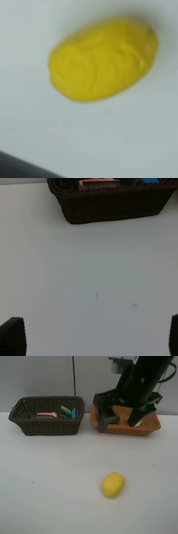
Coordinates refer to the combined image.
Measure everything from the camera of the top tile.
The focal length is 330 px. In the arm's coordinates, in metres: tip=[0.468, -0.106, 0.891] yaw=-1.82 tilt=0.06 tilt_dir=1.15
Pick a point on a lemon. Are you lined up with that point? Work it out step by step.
Lemon: at (103, 59)
Going straight down, the gripper lands at: (103, 56)
Offset right in the picture ~ 0.000 m
Offset up in the picture ~ -0.002 m
Picture right, in the arm's axes = (cos(yaw), sin(yaw)) = (cos(-1.82), sin(-1.82)) = (-0.247, -0.969)
Picture up, in the arm's axes = (-sin(yaw), cos(yaw)) = (0.969, -0.247)
Move = offset right * picture right + offset up * picture up = 0.000 * (-0.247, -0.969) + (-0.002) * (0.969, -0.247) = (-0.002, 0.000) m
New position = tip + move = (0.468, -0.106) + (-0.002, 0.000) = (0.466, -0.106) m
Distance to move = sqrt((-0.002)**2 + 0.000**2) = 0.002 m
Lined up (within 0.02 m)? 0.002 < 0.02, so yes
